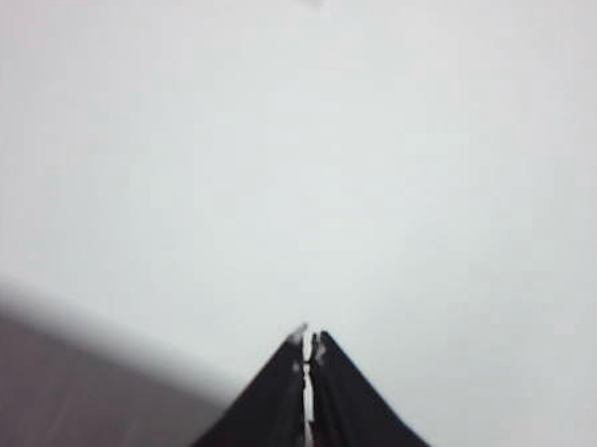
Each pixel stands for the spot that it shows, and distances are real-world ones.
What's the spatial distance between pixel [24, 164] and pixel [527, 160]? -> Just about 59.9 cm.
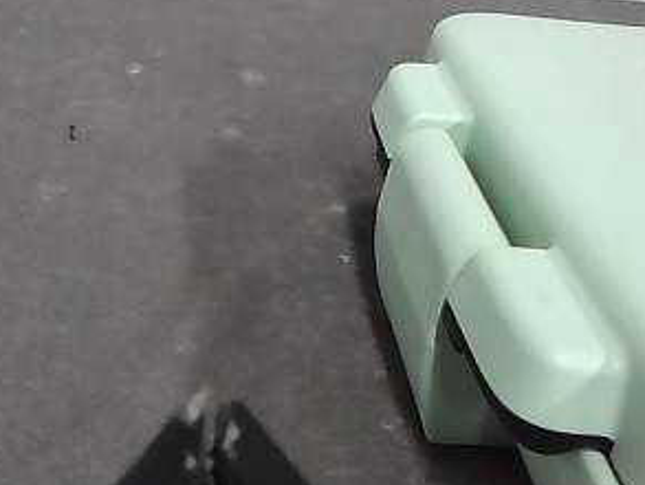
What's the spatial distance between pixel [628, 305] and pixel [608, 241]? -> Just about 2.5 cm.
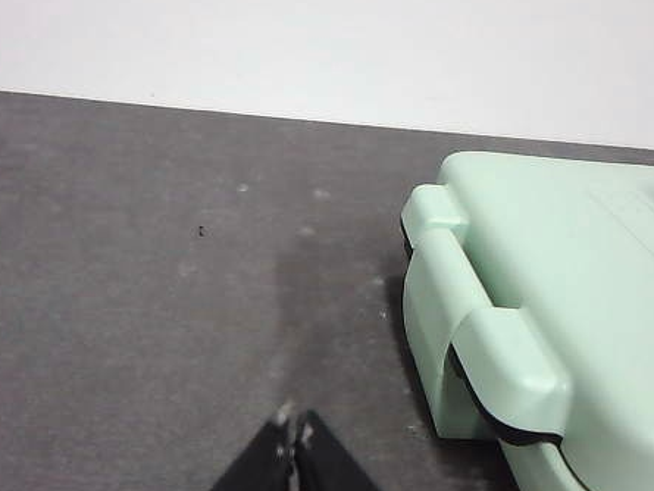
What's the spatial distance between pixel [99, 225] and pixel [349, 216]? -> Just about 18.4 cm.
